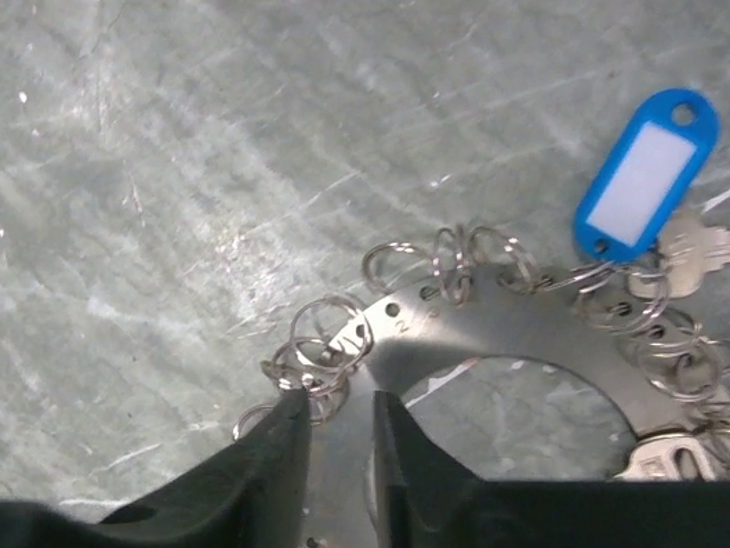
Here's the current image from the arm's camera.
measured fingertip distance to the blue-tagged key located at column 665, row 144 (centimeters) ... 10.8
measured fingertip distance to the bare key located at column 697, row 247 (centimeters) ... 10.7
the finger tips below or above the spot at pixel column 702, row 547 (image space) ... above
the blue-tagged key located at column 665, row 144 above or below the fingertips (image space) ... above
